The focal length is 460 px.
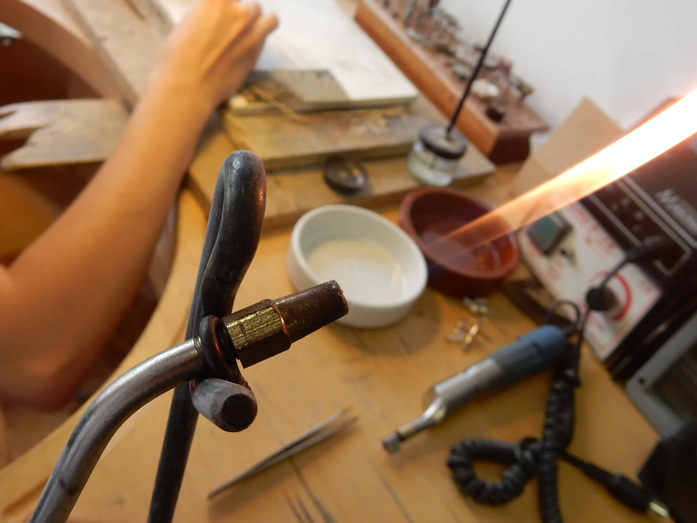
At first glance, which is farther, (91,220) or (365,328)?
(365,328)

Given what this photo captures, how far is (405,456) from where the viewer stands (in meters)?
0.42

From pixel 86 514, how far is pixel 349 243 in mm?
350

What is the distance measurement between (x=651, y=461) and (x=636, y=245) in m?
0.23

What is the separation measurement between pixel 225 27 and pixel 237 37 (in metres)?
0.02

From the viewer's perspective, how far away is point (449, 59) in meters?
0.82

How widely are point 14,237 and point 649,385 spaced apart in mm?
711

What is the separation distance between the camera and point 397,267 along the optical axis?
21.0 inches

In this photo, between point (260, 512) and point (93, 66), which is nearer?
point (260, 512)

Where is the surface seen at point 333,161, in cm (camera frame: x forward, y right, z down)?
(60, -2, -13)

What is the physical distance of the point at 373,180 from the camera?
617 mm

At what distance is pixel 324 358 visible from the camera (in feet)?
1.51

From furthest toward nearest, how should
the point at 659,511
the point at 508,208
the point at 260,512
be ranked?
the point at 508,208, the point at 659,511, the point at 260,512

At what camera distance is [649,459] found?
0.47 meters

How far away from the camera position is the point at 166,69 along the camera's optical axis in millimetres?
530

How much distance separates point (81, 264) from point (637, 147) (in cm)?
41

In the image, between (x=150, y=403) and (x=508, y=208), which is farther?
(x=508, y=208)

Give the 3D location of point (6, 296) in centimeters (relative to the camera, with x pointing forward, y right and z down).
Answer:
(35, -26, 3)

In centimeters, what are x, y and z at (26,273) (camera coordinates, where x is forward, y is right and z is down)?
(37, -26, 1)

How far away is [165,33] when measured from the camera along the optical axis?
633 millimetres

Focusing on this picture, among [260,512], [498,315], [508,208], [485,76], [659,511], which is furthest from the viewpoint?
[485,76]

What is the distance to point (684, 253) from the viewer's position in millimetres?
466

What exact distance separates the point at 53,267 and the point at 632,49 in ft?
2.57
